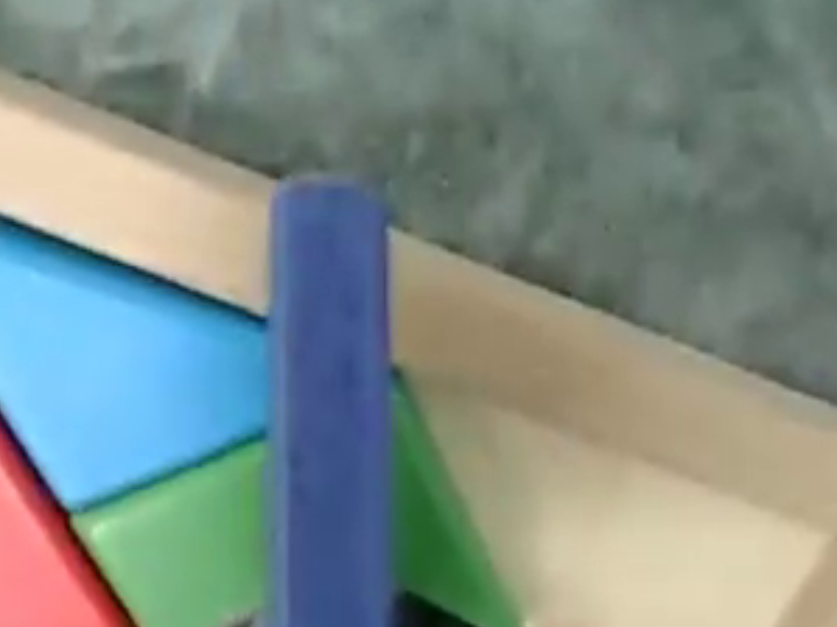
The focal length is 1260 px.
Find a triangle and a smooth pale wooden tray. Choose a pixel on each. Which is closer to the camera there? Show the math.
Triangle: at (121, 376), depth ≈ 11.9 cm
Smooth pale wooden tray: at (718, 547), depth ≈ 13.9 cm
Depths: 11.9 < 13.9
Answer: triangle
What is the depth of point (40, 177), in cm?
11.0
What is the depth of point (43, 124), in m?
0.108
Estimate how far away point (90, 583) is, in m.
0.130
